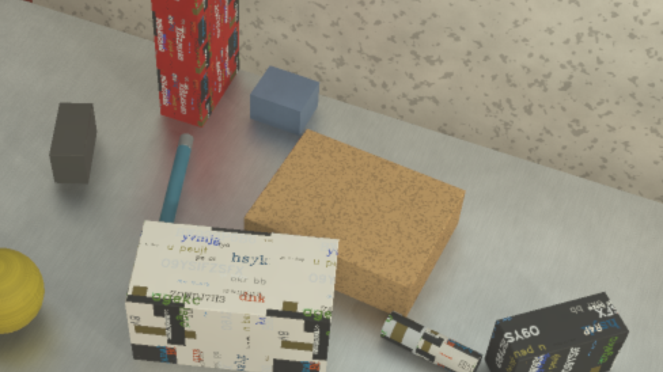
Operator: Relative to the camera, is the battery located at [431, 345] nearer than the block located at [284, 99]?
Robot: yep
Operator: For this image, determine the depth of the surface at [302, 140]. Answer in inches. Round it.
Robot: 34
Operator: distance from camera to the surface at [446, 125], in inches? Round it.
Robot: 42
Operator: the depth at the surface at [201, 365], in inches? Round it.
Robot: 31
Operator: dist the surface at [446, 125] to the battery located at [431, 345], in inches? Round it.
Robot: 13
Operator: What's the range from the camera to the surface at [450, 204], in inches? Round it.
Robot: 33
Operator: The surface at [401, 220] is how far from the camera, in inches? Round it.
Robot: 33
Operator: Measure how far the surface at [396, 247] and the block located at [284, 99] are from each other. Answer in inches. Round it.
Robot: 7
